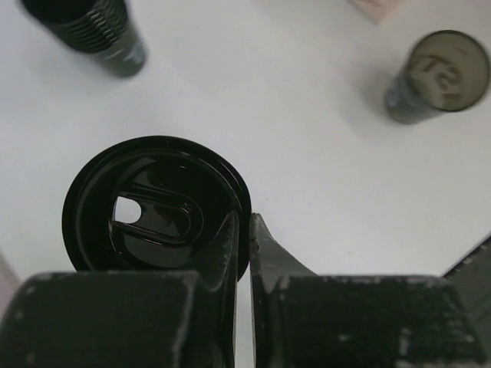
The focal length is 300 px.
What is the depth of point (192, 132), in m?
0.399
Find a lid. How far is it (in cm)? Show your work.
Position in the image: (185, 188)
Edges: (65, 201), (250, 208)
Span in the image = √((250 - 65)² + (208 - 201)²) = 185 px
Real span ≈ 8.5 cm
Depth = focal length · real span / span in the image = 300 · 8.5 / 185 = 13.8 cm
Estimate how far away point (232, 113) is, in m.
0.400
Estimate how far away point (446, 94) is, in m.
0.363
